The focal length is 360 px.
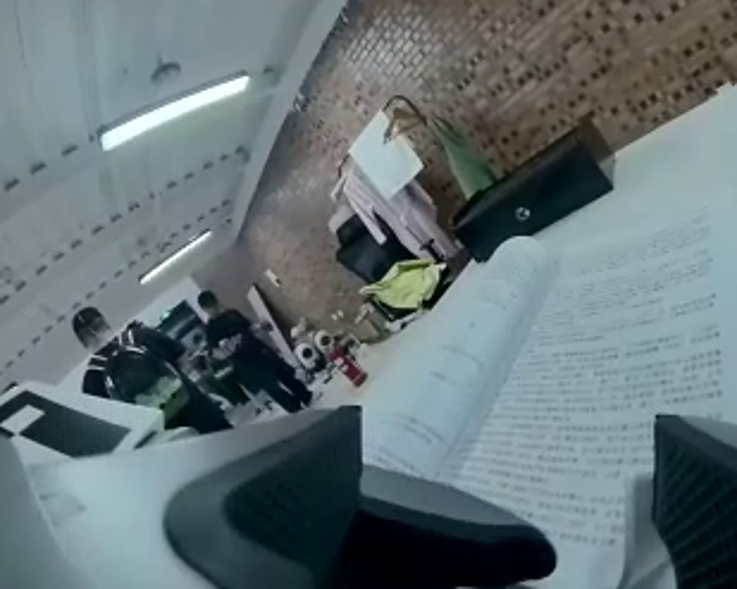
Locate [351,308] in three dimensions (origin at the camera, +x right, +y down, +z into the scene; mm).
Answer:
(-232, 196, 5164)

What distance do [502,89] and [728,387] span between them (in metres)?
2.329

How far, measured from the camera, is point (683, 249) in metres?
0.174

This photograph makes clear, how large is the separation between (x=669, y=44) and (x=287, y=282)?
5832 mm

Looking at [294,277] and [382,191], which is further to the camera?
[294,277]

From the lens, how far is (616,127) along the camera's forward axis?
155.8 centimetres

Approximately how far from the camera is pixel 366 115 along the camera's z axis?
9.216ft

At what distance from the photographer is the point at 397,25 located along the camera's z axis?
2106 mm

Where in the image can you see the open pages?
[578,356]

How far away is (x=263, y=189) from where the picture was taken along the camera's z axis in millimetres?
4746

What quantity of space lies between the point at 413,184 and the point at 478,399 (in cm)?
258.7

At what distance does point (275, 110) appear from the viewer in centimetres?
354.8

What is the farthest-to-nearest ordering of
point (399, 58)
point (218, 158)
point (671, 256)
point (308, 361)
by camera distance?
point (308, 361) > point (218, 158) > point (399, 58) > point (671, 256)

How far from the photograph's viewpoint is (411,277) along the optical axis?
2.486 m

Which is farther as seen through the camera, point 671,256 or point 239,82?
point 239,82

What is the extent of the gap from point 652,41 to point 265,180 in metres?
4.334

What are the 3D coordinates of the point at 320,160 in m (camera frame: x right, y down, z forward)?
(-0.521, -1.303, 3.574)

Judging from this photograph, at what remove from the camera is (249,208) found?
5.394 metres
